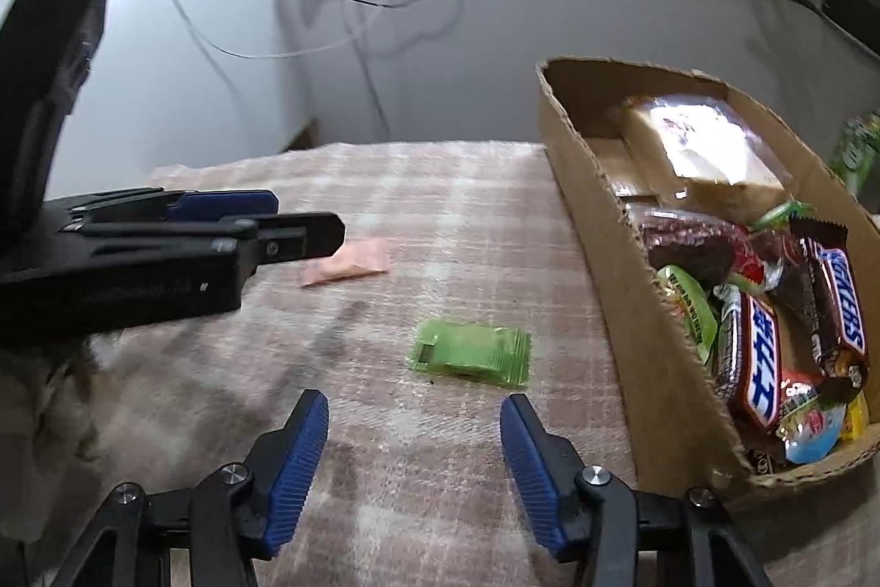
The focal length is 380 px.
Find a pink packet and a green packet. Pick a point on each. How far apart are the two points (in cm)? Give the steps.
Pink packet: pixel (348, 268), depth ≈ 18.6 cm
Green packet: pixel (472, 355), depth ≈ 14.5 cm
Offset in the image plane ≈ 6.6 cm
Depth offset = 18.6 - 14.5 = 4.1 cm
Distance = √(offset in the image plane² + depth offset²) = √(6.6² + 4.1²) = 7.8 cm
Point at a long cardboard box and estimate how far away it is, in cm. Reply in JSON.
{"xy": [627, 296], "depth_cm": 10.5}
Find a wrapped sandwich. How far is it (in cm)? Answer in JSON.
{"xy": [708, 147], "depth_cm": 15.6}
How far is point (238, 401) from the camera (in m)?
0.151
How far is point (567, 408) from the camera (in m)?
0.128
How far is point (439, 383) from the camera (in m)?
0.144
